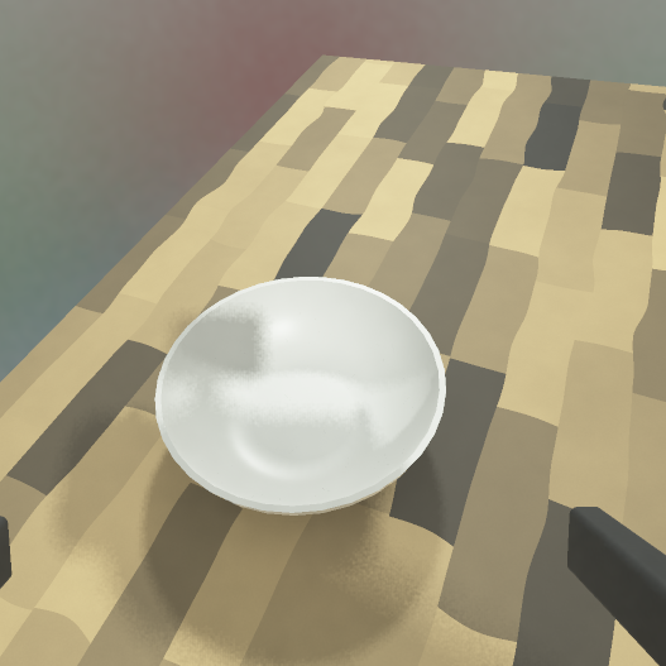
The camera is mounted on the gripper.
TCP approach distance the bowl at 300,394	20.5cm
TCP correction for the surface at 148,262	10.2cm left, then 5.2cm up
vertical error from the gripper axis to the surface at 368,565, wrist view	8.2cm down
the bowl left-right offset from the fingertips	0.8cm right
measured fingertip distance to the surface at 178,485	19.3cm
TCP to the surface at 148,262 along tool axis	31.4cm
